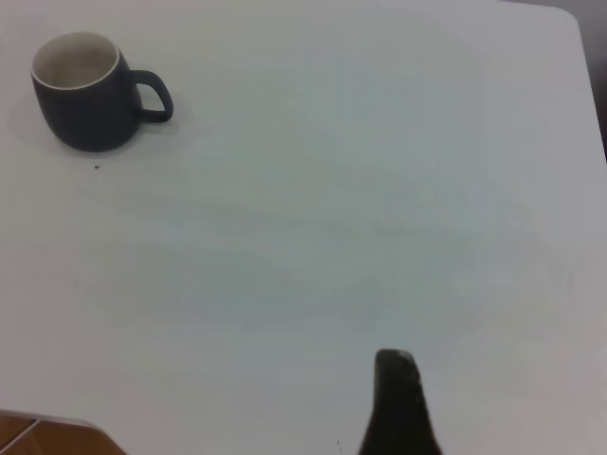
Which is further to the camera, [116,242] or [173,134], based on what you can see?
[173,134]

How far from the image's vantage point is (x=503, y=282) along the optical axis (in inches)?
20.42

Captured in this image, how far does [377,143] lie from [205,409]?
0.313m

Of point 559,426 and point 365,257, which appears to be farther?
point 365,257

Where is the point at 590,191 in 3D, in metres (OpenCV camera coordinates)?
(0.286, -0.040, 0.571)

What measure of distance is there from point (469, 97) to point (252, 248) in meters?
0.300

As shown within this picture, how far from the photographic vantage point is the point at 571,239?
543 mm

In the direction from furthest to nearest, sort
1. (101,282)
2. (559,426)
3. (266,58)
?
(266,58)
(101,282)
(559,426)

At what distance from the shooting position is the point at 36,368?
47.1cm

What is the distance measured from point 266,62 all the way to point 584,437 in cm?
48.4

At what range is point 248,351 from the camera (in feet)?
1.578

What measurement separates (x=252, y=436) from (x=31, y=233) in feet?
0.909

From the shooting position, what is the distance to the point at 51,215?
21.54 inches

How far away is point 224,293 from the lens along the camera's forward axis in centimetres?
50.8

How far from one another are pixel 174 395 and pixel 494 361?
26.2 centimetres

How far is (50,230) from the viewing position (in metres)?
0.538

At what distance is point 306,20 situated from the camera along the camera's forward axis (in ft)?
2.283

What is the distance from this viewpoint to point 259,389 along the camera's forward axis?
1.525 feet

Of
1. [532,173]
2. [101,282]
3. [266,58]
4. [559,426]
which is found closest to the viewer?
[559,426]

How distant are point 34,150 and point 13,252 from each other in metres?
0.118

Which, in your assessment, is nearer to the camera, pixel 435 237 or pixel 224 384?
pixel 224 384

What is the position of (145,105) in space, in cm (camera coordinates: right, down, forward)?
(-16.1, -13.4, 61.3)

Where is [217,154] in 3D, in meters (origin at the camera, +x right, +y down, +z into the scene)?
(-0.082, -0.079, 0.588)
